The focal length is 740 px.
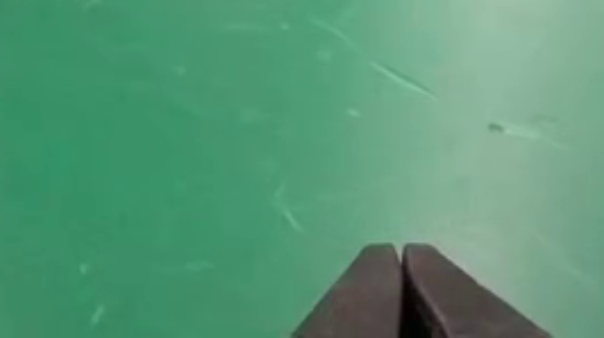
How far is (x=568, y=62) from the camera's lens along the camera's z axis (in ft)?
0.543

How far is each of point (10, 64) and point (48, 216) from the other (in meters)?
0.047

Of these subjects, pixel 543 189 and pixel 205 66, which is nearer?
pixel 543 189

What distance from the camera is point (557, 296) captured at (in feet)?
0.450

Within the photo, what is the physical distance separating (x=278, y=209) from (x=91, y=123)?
0.050 m

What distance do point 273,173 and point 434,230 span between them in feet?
0.119

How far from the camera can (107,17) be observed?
18.8 cm

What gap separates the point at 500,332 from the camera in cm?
7.4

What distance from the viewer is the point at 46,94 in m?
0.176

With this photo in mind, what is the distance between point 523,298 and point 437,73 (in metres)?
0.056

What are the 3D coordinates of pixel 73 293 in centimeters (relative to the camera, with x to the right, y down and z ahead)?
(-4.5, 2.5, 14.8)

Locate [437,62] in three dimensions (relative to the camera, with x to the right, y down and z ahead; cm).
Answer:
(3.2, -2.5, 16.9)

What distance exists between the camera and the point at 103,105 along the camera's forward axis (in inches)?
6.81

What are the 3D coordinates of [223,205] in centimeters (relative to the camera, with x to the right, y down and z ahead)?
(-1.6, 0.8, 15.5)

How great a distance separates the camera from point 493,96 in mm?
163

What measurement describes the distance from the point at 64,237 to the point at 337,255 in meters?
0.057

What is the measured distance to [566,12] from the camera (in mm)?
173

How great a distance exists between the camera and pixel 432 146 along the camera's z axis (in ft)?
0.517

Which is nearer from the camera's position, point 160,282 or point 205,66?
point 160,282

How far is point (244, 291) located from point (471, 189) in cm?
5.1
